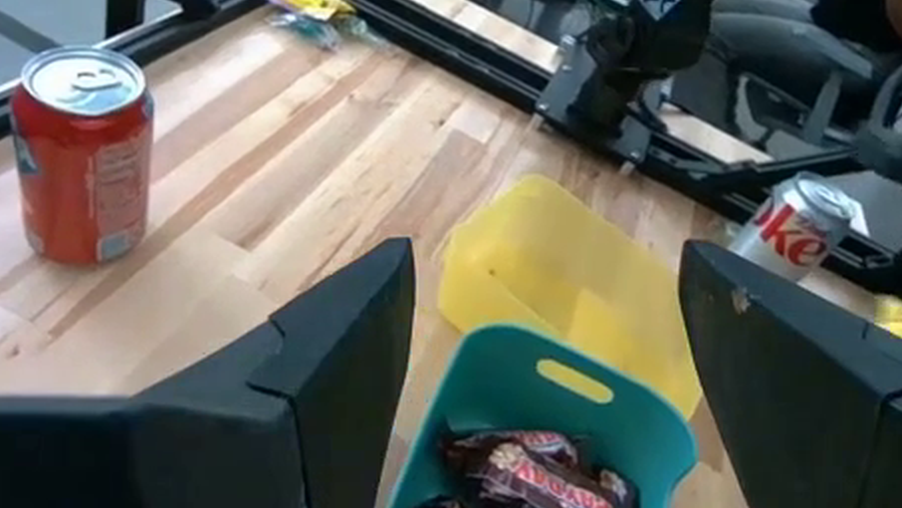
The real-world length of the red can located at (82, 156) comes to approximately 13.0 cm.
Looking at the red can located at (82, 156) and the Diet Coke can located at (797, 224), the one further back is the Diet Coke can.
